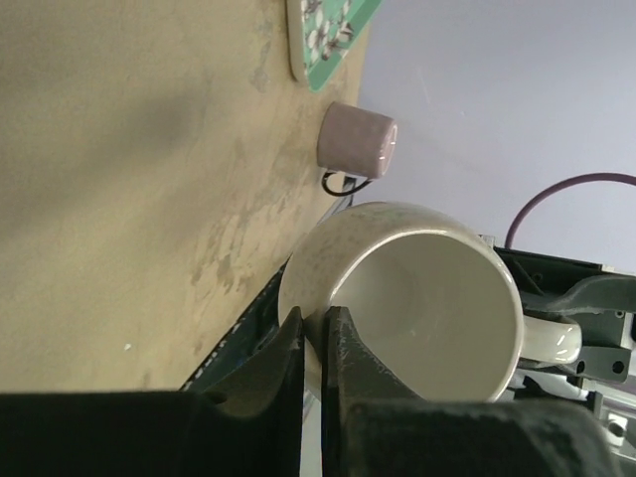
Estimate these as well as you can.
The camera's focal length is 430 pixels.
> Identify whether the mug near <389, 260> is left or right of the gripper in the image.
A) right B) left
A) right
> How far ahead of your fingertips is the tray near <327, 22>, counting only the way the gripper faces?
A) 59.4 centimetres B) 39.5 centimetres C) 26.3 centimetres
B) 39.5 centimetres
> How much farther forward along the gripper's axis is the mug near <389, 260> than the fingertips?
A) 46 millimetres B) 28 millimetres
A) 46 millimetres
